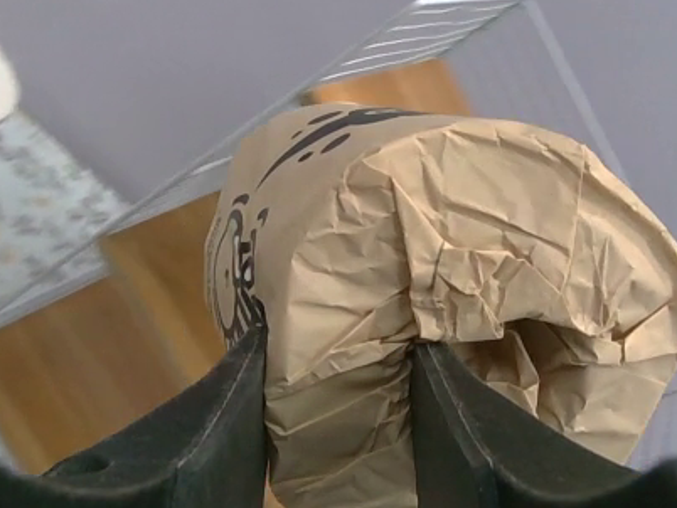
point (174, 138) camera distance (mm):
702
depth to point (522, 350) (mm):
149
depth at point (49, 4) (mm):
623
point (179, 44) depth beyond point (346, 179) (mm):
505
